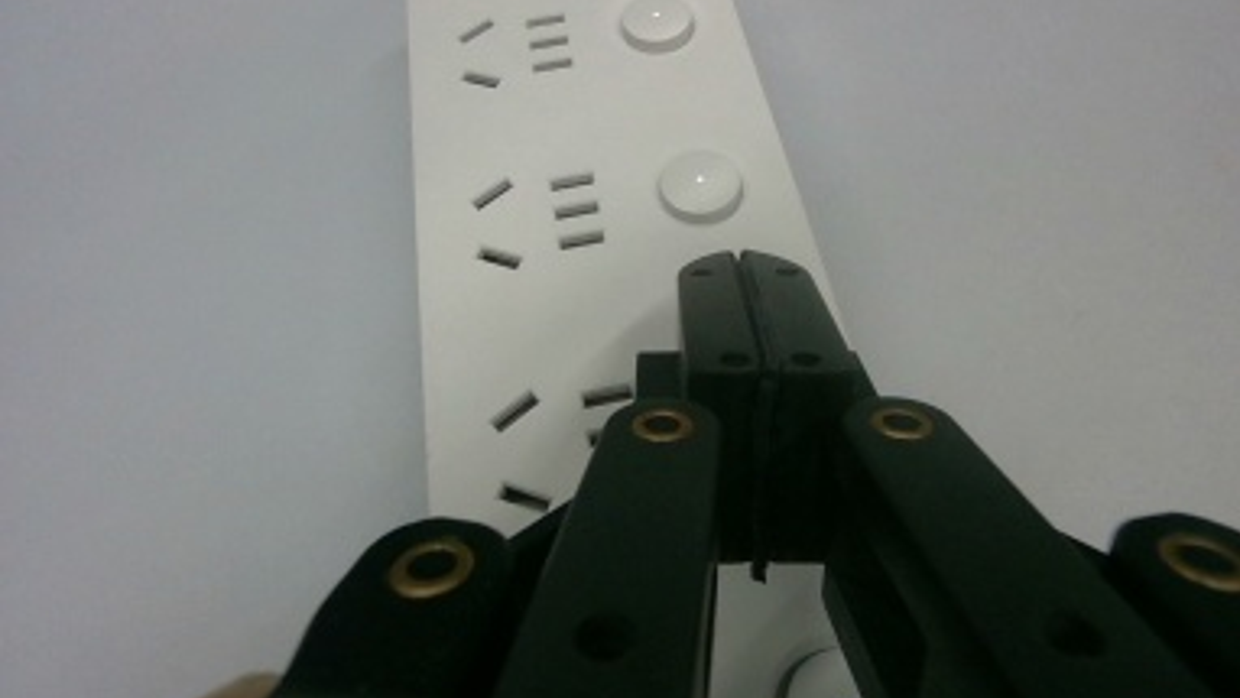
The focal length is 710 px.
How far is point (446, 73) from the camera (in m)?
0.143
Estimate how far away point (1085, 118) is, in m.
0.170
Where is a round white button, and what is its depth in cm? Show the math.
Pixel: (657, 17)
Edges: (621, 22), (693, 22)
Span in the image = 693 − 621 = 72 px
True span ≈ 1.5 cm
Distance = focal length × true span ÷ span in the image = 710 × 1.5 ÷ 72 = 14.8 cm
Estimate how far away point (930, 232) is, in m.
0.158
